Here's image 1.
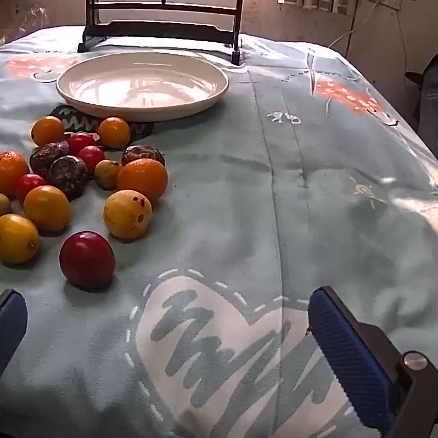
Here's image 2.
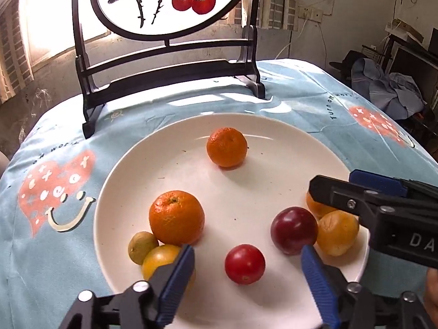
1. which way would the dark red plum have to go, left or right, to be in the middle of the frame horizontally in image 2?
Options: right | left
left
